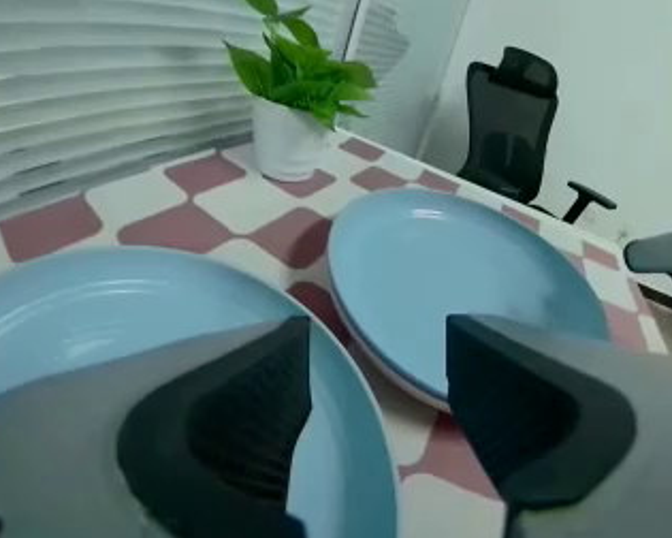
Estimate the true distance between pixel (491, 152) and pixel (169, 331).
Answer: They're about 1390 millimetres apart.
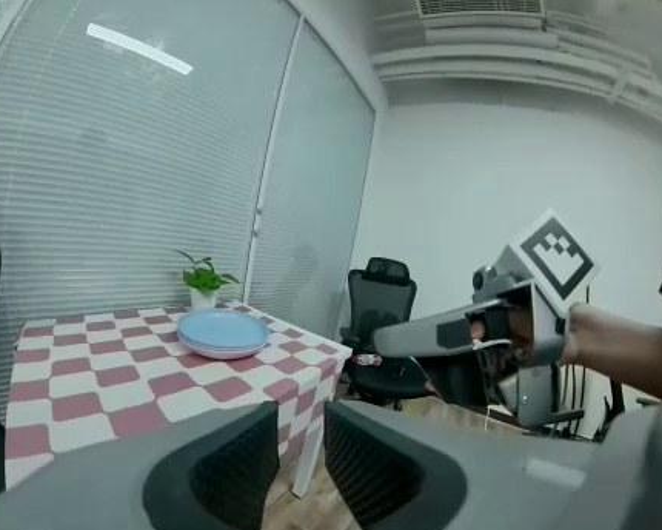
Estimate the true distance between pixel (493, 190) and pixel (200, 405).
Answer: They're about 2258 millimetres apart.
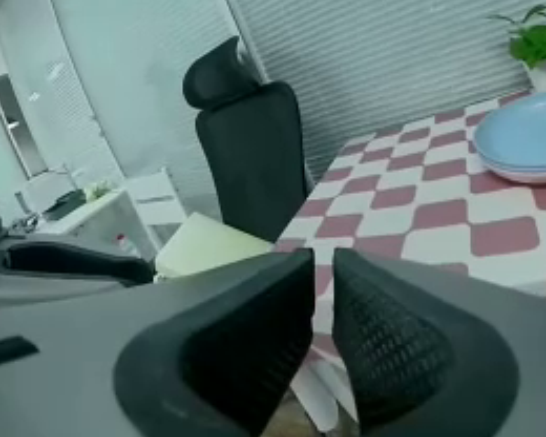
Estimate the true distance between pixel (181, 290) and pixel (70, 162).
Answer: They're about 2336 millimetres apart.
